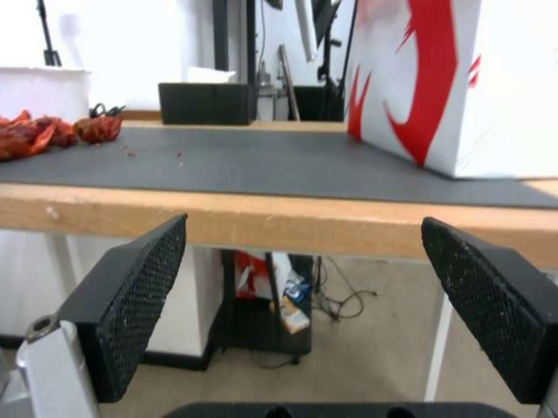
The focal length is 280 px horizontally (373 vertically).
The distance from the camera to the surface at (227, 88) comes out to 27 inches.
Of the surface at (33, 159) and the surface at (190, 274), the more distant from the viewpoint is the surface at (190, 274).
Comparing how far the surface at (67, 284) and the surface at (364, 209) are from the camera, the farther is the surface at (67, 284).
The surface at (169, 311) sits 43 inches from the camera.
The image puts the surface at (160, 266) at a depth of 4 inches.
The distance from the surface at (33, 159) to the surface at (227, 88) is 17 inches.
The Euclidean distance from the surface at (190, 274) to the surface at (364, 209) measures 37 inches.
